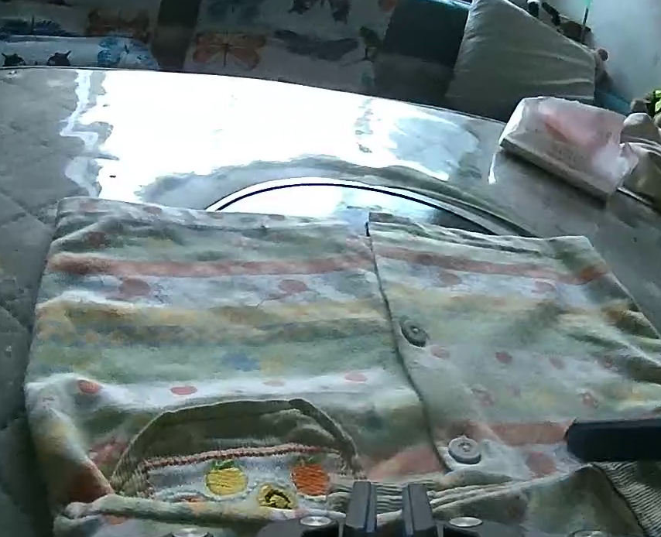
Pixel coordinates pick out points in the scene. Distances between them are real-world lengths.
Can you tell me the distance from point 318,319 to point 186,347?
0.208 ft

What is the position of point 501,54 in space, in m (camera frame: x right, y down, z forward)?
(0.585, -0.780, 1.890)

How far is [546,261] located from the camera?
0.36 m

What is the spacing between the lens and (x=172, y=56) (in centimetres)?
165.8

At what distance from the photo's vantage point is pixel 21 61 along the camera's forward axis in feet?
4.33

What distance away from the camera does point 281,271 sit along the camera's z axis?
284 mm

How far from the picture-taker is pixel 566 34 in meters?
2.25

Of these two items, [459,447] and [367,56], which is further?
[367,56]

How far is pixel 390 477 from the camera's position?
0.612ft

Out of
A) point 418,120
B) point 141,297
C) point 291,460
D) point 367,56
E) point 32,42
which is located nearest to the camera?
point 291,460

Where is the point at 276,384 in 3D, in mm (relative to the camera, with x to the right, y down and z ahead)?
(-20, 43, 212)

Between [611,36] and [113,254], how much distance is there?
8.575ft

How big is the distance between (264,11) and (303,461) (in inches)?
67.37

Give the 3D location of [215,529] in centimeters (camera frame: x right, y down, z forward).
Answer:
(-3.2, 6.8, 13.9)

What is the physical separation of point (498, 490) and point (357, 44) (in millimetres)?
1784

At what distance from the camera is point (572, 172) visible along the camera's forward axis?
509 millimetres

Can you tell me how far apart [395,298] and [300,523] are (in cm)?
18.2

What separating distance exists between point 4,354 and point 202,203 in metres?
0.15

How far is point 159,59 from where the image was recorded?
163.6 cm

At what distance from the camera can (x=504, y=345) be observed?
0.27 metres

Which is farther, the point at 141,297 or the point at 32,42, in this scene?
the point at 32,42

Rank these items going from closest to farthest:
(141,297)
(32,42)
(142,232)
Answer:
(141,297) → (142,232) → (32,42)

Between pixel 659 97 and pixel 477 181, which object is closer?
pixel 477 181
